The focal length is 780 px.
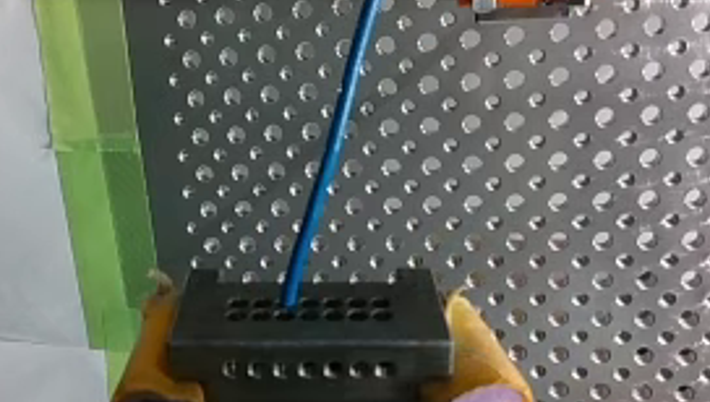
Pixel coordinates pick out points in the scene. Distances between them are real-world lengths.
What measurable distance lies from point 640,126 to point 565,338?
0.112m

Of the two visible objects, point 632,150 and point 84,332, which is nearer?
point 632,150

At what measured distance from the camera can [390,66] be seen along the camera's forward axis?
0.387m

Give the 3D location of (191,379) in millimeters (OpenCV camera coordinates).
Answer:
(-24, 27, 116)

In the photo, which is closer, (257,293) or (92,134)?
(257,293)

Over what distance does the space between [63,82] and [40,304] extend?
0.440 feet

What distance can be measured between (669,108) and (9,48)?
1.099ft

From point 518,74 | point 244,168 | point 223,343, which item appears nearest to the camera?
point 223,343

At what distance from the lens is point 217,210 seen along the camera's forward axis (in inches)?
16.50

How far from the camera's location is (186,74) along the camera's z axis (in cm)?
40.3

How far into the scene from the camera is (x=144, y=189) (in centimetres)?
42.2

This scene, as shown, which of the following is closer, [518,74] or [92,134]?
[518,74]

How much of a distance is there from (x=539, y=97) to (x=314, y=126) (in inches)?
4.33

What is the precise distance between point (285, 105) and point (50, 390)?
23.4cm

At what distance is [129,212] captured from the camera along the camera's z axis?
42.7cm

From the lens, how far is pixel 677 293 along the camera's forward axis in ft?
1.298

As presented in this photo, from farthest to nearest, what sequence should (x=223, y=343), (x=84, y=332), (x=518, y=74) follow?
(x=84, y=332)
(x=518, y=74)
(x=223, y=343)

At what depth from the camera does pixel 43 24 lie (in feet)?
1.339

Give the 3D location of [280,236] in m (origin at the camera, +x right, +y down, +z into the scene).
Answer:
(-0.040, 0.019, 0.418)

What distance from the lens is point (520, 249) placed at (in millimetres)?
402

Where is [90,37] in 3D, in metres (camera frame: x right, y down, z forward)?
(-0.139, -0.086, 0.406)

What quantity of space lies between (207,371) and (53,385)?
397 millimetres

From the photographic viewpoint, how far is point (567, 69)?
0.376 meters
